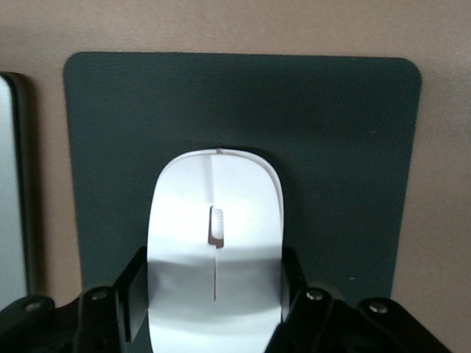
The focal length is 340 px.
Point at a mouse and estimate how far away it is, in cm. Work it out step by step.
Location: (215, 224)
Edge pixels: (147, 250), (281, 250)
Size in pixels = 281 - 147 = 134 px
Physical size ≈ 5.4 cm
Distance = focal length × physical size / size in pixels = 340 × 5.4 / 134 = 13.7 cm
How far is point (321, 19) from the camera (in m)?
0.144
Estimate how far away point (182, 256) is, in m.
0.135
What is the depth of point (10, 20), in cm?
15.4
